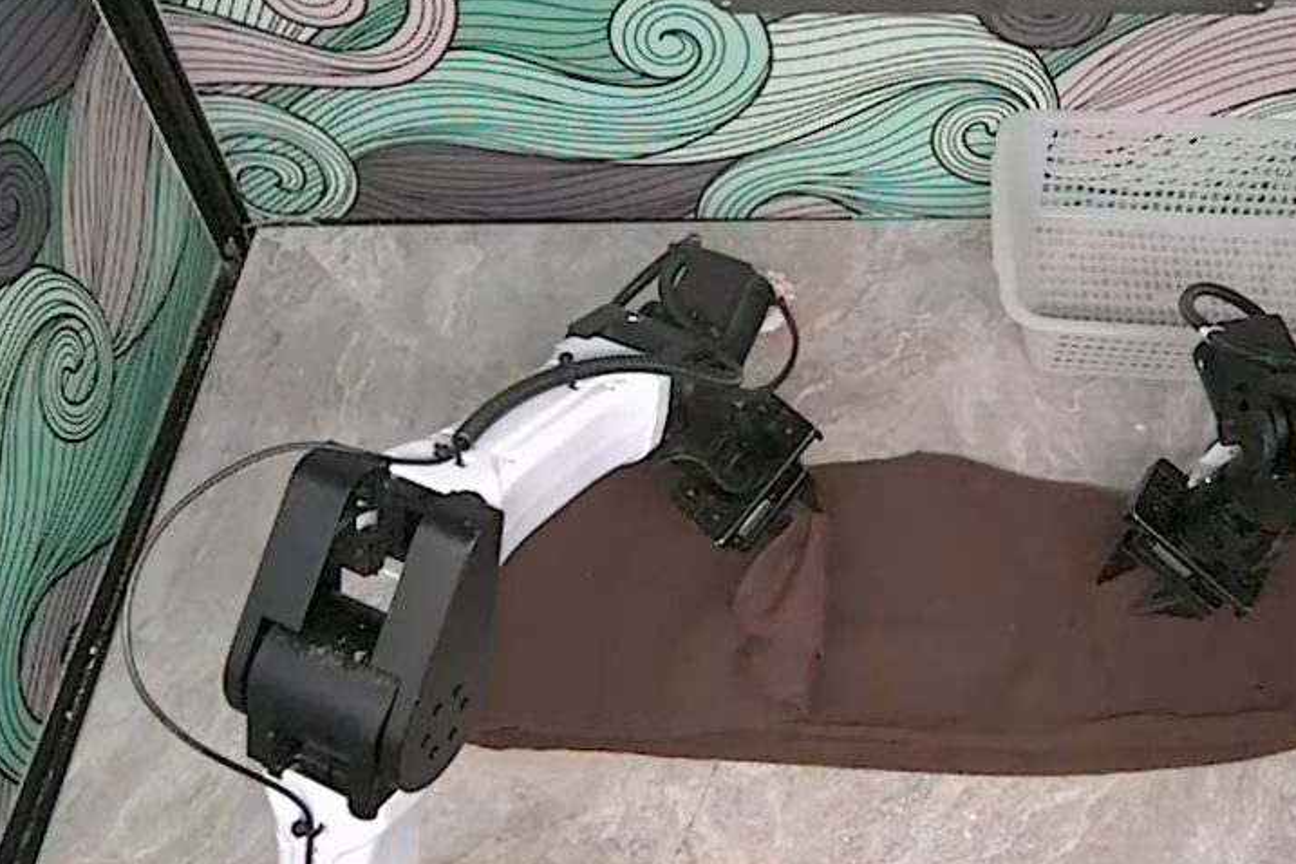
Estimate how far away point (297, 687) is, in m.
0.54
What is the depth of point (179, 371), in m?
1.19
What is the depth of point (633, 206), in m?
1.27
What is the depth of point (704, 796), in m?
0.89
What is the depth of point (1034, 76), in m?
1.19
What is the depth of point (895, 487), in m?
1.05
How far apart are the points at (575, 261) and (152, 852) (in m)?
0.58
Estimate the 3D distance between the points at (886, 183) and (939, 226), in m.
0.07
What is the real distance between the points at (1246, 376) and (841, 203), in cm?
54.1
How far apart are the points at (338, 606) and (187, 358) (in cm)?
75.3
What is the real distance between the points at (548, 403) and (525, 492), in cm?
6.0
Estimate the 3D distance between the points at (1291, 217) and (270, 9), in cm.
93.2
